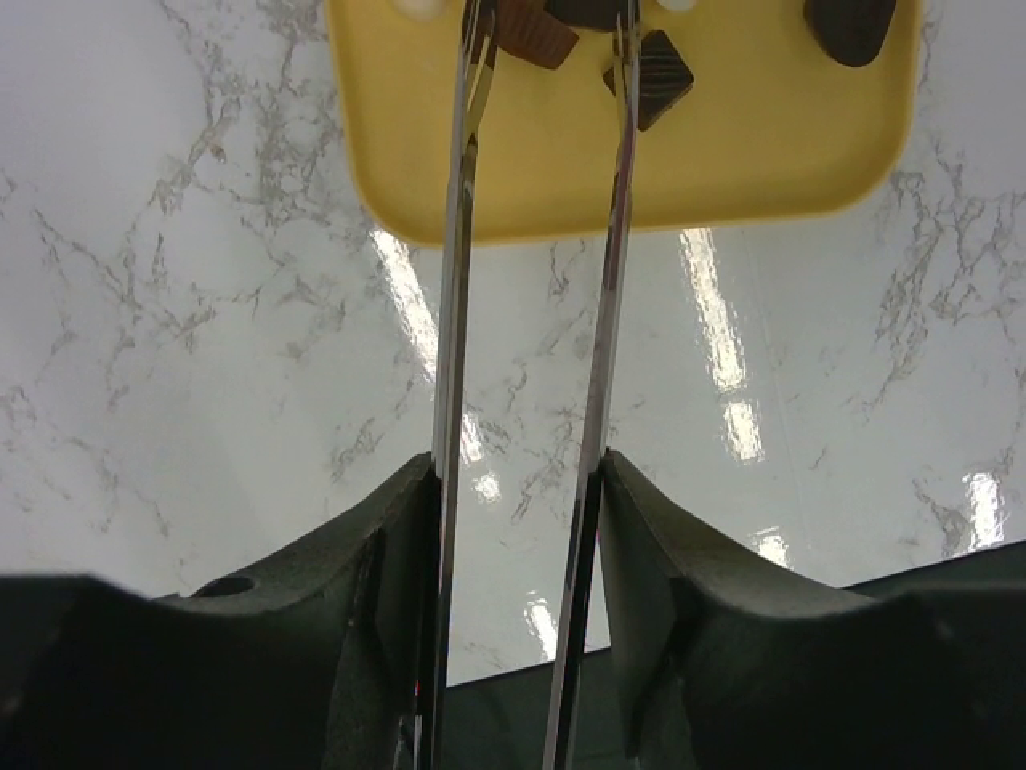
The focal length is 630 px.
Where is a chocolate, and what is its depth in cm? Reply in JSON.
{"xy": [850, 28], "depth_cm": 22.4}
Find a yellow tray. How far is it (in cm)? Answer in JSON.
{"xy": [781, 132], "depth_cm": 25.4}
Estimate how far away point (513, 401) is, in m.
0.297
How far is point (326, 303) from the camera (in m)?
0.282
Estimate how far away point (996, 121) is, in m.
0.255
